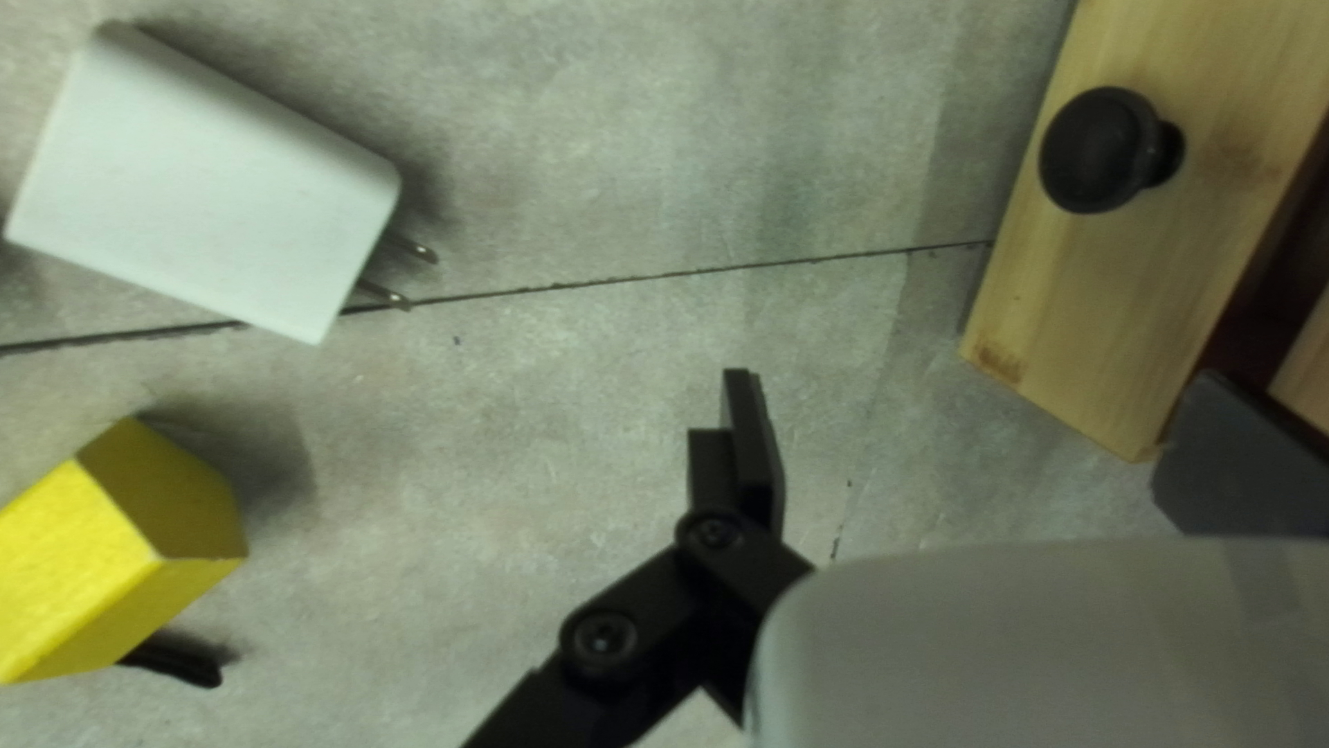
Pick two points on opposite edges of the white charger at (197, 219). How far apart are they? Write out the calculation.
Actual size ≈ 4.0 cm
Edge pixels: (166, 294), (253, 91)
Size in pixels = √((253 − 166)² + (294 − 91)²) = 221 px
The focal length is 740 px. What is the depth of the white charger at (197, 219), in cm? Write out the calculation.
Depth = focal length × actual size ÷ size in pixels = 740 × 4.0 ÷ 221 = 13.4 cm
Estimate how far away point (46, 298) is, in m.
0.149
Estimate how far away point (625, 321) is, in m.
0.208
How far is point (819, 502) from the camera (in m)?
0.283
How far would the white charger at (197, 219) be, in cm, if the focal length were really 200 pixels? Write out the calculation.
Depth = focal length × actual size ÷ size in pixels = 200 × 4.0 ÷ 221 = 3.6 cm
